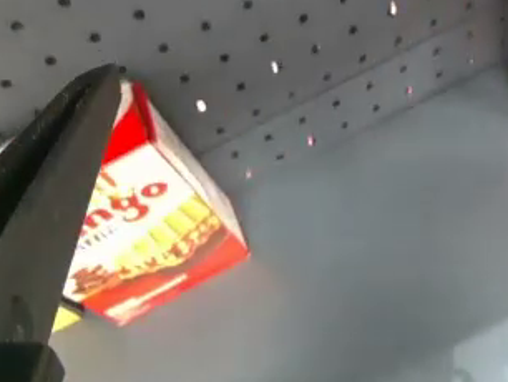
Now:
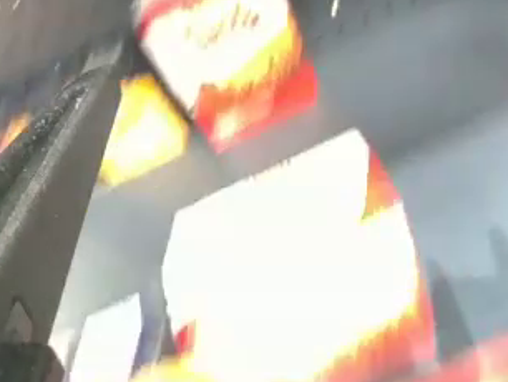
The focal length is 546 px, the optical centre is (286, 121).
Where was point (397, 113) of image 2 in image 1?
[352, 299]
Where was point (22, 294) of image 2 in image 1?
on the gripper
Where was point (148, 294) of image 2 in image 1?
out of view
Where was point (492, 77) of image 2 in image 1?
[480, 249]
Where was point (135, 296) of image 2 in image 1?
out of view
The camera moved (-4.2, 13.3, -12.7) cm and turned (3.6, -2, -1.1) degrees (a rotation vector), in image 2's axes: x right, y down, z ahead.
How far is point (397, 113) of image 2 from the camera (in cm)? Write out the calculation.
Match in image 1: (352, 299)
Lens distortion: small
With the camera's turn undone = (352, 299) rotated by (-3.6, 2, 1.1) degrees = (369, 340)
Shift in y = 340 - 113 = 227 px
Pixels from centre = 340 - 121 = 219 px
Depth = (focal length * move down - pixels from centre * move ahead) / shift = (546 * 13.3 - 219 * (-12.7)) / 227 = (7261.8 - (-2781.3)) / 227 = 10043.1 / 227 = 44.2 cm
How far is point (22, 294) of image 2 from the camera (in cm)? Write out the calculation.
Match in image 1: it moves with the camera, so can't triangulate
Estimated depth ≈ 8.0 cm
